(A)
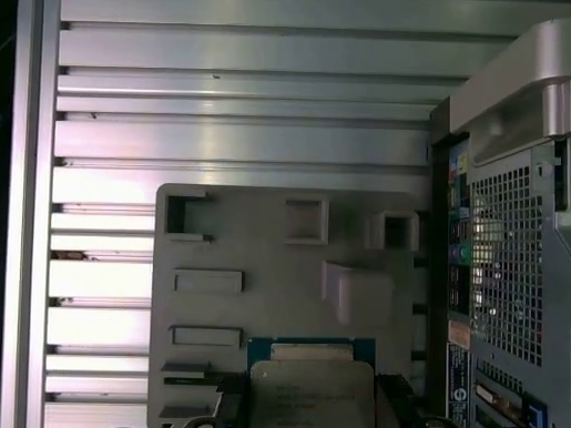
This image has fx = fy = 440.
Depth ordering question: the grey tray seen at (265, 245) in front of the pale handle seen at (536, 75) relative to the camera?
No
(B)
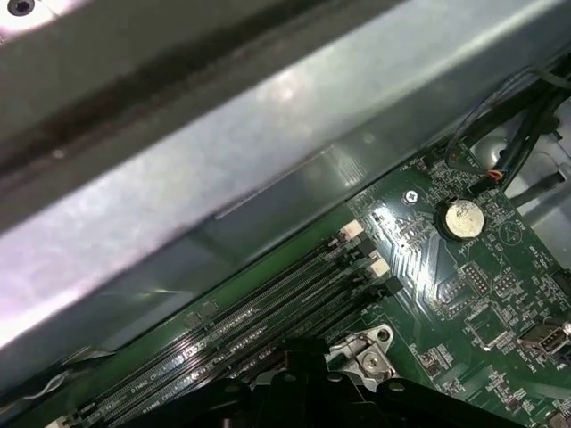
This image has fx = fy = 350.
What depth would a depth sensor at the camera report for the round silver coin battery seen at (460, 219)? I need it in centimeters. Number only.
17.6
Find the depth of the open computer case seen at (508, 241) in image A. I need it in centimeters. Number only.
26.8
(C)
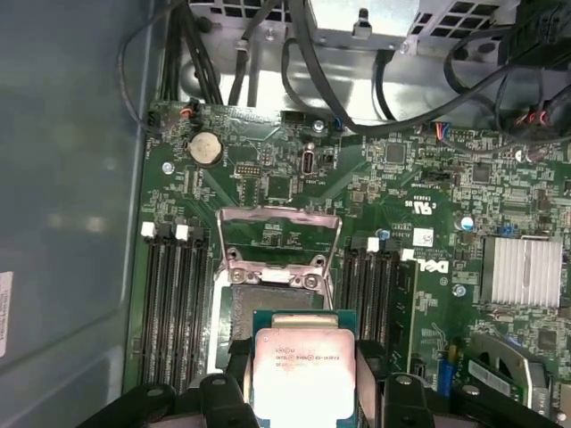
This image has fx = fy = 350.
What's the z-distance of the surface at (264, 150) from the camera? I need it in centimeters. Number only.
23.1
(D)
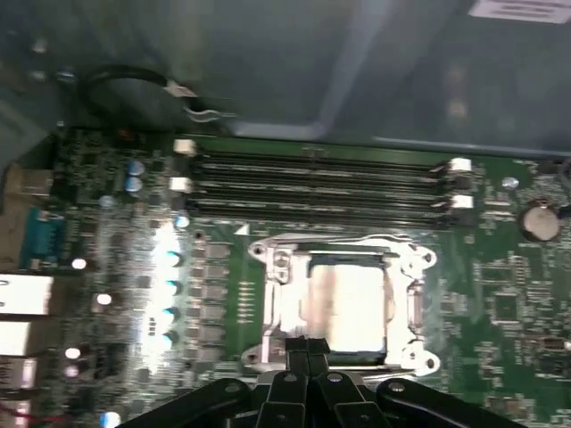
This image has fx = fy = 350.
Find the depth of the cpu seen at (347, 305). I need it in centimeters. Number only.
18.4
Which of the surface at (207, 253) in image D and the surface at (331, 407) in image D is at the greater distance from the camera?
surface at (207, 253) in image D
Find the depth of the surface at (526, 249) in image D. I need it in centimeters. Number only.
20.4
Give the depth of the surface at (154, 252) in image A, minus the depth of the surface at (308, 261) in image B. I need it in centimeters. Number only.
19.1
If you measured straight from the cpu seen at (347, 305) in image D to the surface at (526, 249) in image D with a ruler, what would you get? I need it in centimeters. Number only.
11.4
